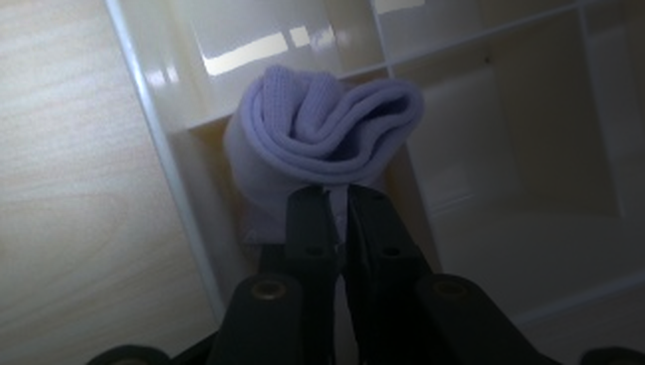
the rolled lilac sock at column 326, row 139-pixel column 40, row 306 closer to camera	rolled lilac sock at column 326, row 139
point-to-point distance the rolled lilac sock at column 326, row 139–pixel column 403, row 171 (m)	0.043
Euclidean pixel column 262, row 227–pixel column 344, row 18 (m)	0.090
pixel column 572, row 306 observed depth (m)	0.102
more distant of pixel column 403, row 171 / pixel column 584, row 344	pixel column 584, row 344
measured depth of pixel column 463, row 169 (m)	0.176
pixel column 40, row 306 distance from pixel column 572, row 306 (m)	0.174
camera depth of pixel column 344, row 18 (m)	0.161
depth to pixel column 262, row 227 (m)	0.114
